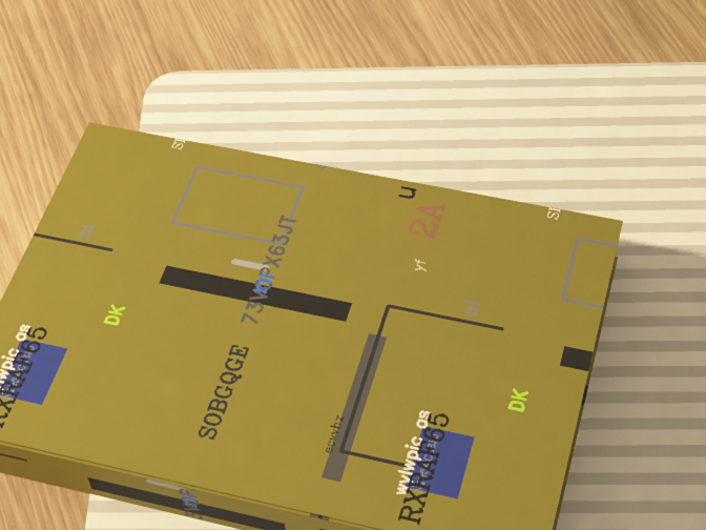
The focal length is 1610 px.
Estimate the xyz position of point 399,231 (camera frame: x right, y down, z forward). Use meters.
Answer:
(0.019, -0.013, 0.647)

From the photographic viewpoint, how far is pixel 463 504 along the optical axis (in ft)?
1.877

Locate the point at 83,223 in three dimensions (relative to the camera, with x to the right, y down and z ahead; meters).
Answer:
(-0.110, -0.017, 0.657)

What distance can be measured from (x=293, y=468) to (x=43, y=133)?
22.5 cm

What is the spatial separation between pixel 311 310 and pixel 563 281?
9.9 centimetres

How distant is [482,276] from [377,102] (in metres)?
0.126

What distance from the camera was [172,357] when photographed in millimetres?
615

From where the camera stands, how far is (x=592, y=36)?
74.2cm

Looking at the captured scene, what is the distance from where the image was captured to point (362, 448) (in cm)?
58.8

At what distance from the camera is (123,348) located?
619 millimetres

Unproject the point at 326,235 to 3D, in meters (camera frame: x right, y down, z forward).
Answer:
(-0.011, -0.012, 0.648)

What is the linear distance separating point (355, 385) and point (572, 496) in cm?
9.0

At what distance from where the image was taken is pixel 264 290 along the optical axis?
0.632 m

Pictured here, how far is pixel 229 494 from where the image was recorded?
22.81 inches

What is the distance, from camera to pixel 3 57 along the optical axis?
0.752m

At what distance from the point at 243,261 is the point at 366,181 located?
0.063 m

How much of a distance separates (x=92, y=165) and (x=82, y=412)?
0.122 meters

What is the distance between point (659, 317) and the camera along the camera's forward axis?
0.646 metres
